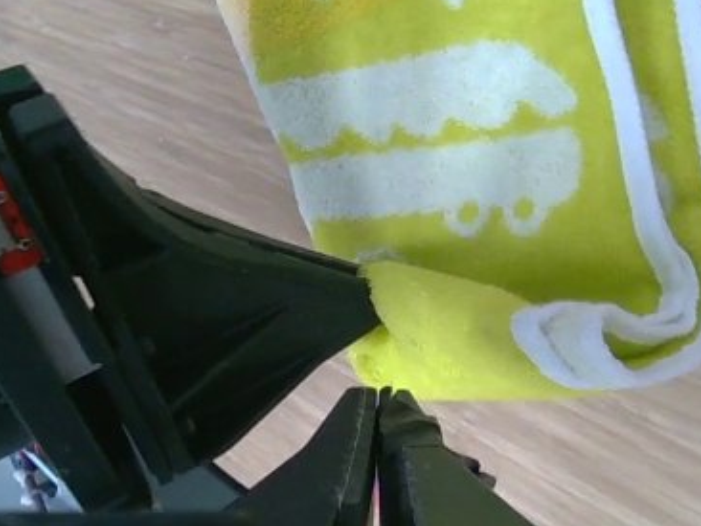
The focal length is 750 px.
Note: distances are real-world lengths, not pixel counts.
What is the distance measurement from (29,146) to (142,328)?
55mm

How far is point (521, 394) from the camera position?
19.4 cm

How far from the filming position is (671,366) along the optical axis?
180 millimetres

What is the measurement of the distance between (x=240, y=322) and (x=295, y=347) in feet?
0.073

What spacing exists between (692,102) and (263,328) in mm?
122

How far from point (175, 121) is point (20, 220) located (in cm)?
19.6

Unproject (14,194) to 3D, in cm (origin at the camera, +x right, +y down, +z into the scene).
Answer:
(-6.1, -1.2, 14.1)

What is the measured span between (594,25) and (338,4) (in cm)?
8.1

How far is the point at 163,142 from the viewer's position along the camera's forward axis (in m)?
0.341

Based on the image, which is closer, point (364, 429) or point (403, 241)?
point (364, 429)

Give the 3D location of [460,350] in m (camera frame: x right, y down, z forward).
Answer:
(0.029, 0.024, 0.197)

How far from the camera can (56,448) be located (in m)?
0.162

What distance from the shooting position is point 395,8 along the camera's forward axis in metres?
0.215

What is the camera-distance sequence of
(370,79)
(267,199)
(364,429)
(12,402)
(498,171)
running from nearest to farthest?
(364,429), (12,402), (498,171), (370,79), (267,199)

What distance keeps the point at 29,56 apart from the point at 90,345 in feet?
0.987

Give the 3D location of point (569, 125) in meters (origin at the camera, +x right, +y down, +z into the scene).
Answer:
(0.055, -0.034, 0.188)

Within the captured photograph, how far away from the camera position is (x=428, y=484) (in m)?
0.091

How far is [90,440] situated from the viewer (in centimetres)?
16.6

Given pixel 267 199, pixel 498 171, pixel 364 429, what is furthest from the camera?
pixel 267 199

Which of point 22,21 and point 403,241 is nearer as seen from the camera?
point 403,241

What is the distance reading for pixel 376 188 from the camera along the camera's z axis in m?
0.237

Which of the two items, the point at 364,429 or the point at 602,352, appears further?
the point at 602,352

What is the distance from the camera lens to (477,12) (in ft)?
0.652
